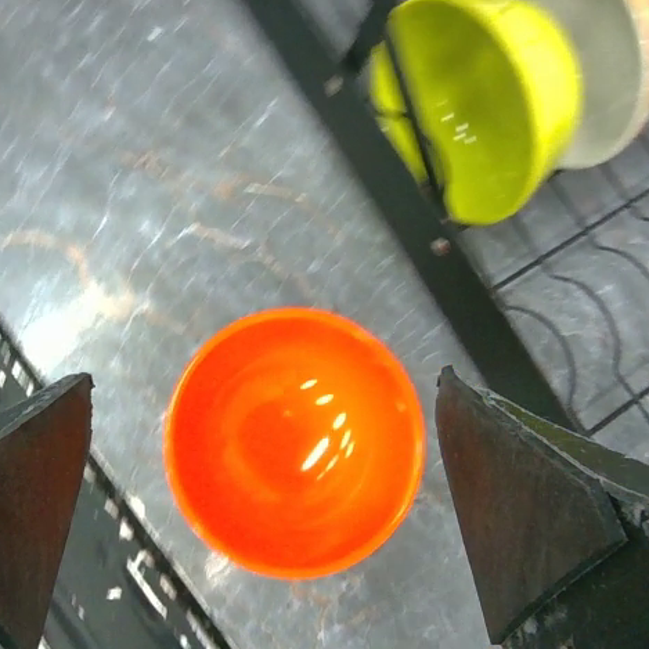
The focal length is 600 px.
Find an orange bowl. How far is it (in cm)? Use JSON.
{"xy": [295, 414], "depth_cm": 28.3}
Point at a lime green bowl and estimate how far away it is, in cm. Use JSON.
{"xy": [469, 116], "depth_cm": 31.7}
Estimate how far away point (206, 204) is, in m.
0.330
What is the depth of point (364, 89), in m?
0.287
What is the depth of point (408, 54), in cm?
30.5
